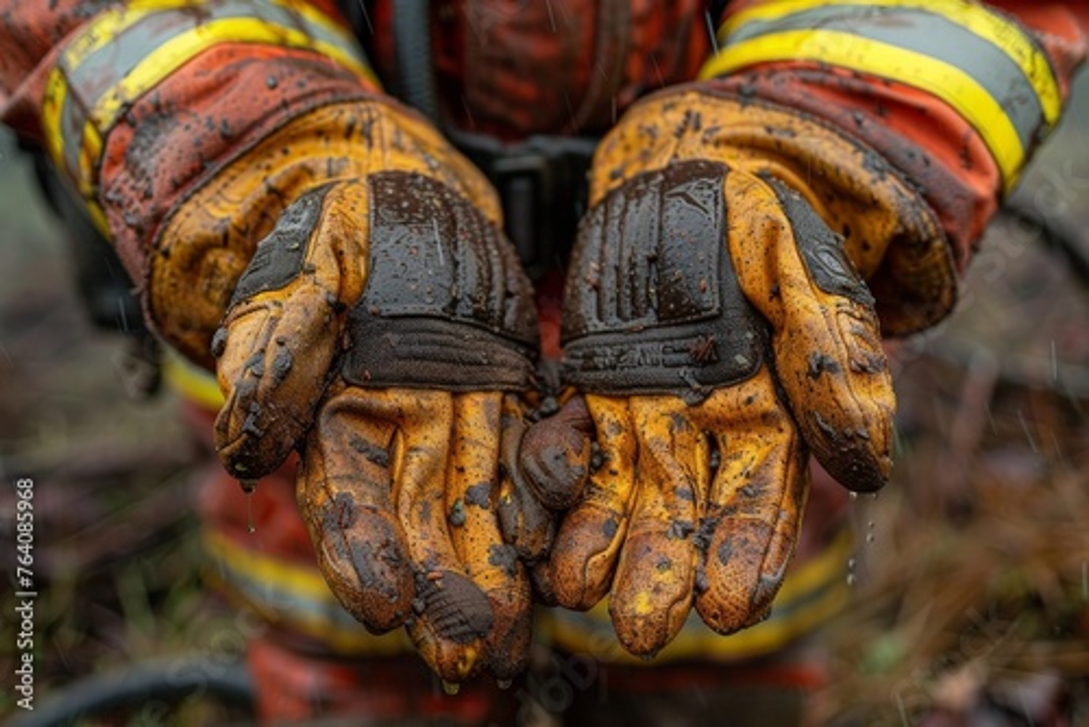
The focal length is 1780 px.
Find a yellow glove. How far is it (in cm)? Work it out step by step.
Position in the image: (380, 371)
Endpoints: (314, 114), (458, 680)
Size in the image = √((458 − 314)² + (680 − 114)²) = 584 px
Physical size ≈ 25.4 cm
Depth = focal length × physical size ÷ size in the image = 1780 × 25.4 ÷ 584 = 77.4 cm
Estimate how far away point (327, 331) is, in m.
0.762
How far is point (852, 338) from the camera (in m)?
0.757
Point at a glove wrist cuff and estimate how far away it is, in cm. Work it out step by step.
Position in the image: (813, 170)
Endpoints: (639, 105), (952, 266)
Size in the image = √((952 − 639)² + (266 − 105)²) = 352 px
Physical size ≈ 17.1 cm
Depth = focal length × physical size ÷ size in the image = 1780 × 17.1 ÷ 352 = 86.5 cm
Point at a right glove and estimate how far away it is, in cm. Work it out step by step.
Position in the image: (708, 362)
Endpoints: (643, 654), (769, 109)
Size in the image = √((769 − 643)² + (654 − 109)²) = 559 px
Physical size ≈ 24.7 cm
Depth = focal length × physical size ÷ size in the image = 1780 × 24.7 ÷ 559 = 78.7 cm
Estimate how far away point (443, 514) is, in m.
0.774
